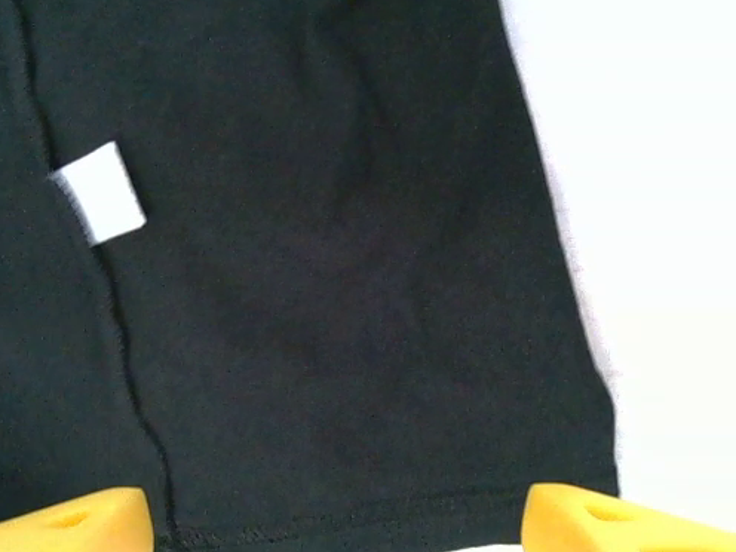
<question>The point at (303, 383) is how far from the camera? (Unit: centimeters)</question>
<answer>17.3 centimeters</answer>
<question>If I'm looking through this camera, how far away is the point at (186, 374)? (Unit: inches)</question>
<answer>7.2 inches</answer>
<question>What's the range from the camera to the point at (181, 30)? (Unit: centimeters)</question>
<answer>17.4 centimeters</answer>
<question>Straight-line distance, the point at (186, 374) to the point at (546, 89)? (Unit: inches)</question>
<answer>5.3 inches</answer>
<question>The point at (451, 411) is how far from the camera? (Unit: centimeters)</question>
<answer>16.3 centimeters</answer>
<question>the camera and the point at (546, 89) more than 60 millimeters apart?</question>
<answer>yep</answer>
